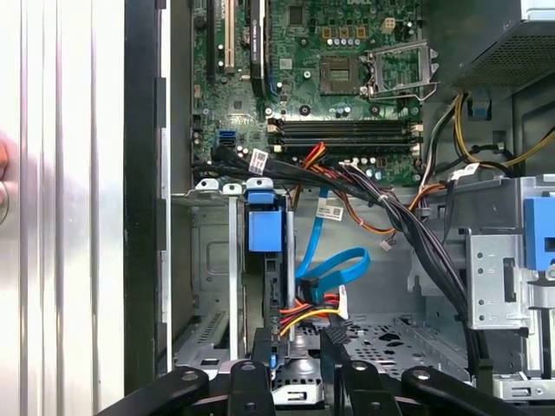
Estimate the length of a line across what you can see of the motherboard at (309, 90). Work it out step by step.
Actual span ≈ 23.6 cm
Endpoints: (193, 89), (419, 92)
Span in pixels = √((419 − 193)² + (92 − 89)²) = 226 px
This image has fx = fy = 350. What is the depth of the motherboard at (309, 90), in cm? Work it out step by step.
Distance = focal length × actual span ÷ span in pixels = 350 × 23.6 ÷ 226 = 36.5 cm
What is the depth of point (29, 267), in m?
0.380
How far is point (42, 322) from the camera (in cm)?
37.9
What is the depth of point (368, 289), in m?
0.378
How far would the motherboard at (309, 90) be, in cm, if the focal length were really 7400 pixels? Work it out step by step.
Distance = focal length × actual span ÷ span in pixels = 7400 × 23.6 ÷ 226 = 772.7 cm
